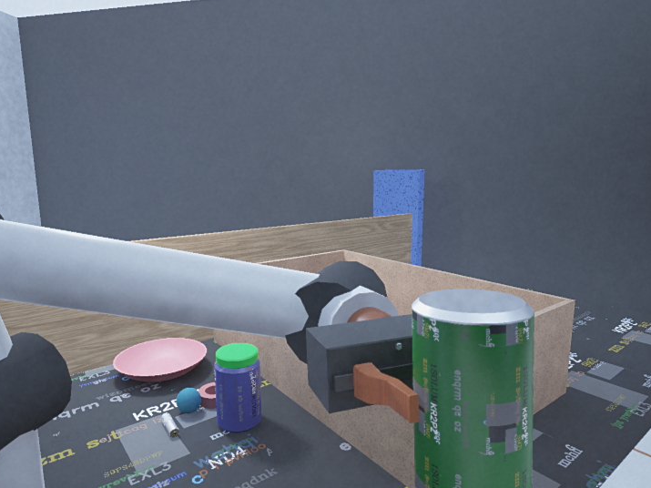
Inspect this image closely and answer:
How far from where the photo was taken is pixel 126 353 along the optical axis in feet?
2.778

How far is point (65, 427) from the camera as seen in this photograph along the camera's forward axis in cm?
64.8

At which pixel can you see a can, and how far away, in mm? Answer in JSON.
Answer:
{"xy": [473, 402], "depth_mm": 224}

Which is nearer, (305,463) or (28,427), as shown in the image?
(28,427)

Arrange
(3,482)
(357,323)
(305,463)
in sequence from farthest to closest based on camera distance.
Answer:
(305,463) > (3,482) > (357,323)

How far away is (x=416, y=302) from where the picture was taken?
253mm

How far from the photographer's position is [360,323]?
0.339m

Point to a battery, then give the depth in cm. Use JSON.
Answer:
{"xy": [169, 425], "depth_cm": 63.4}

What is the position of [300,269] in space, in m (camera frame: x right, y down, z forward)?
(-0.066, 0.068, 1.105)

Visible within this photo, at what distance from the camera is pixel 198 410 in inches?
27.59

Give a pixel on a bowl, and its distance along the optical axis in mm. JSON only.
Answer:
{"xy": [159, 359], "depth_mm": 878}

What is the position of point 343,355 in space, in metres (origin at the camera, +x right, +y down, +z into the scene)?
(0.012, 0.076, 0.289)

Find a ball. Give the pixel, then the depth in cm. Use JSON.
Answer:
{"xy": [188, 401], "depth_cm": 67.5}

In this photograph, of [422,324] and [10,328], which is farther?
[10,328]

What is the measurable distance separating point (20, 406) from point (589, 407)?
80.1 centimetres

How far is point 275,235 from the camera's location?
1.371 meters

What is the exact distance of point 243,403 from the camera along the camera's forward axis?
63.0cm

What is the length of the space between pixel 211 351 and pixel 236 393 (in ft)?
1.070

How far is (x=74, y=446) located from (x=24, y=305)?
1.664 feet

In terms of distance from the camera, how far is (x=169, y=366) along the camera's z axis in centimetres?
84.8

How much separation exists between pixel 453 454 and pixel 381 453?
0.375m
